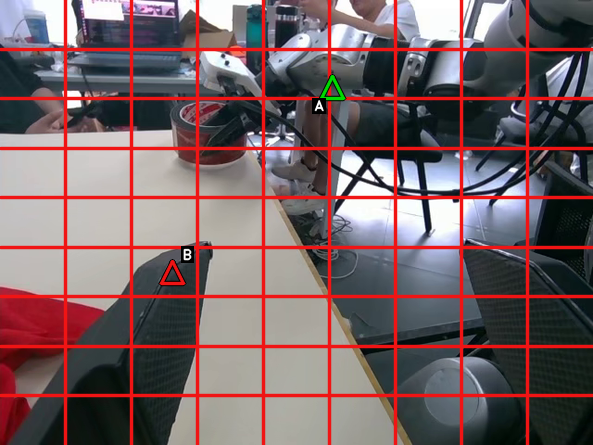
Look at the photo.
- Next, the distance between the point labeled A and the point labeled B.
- 41.0 cm
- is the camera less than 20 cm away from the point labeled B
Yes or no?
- yes
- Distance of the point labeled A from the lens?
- 44.1 cm
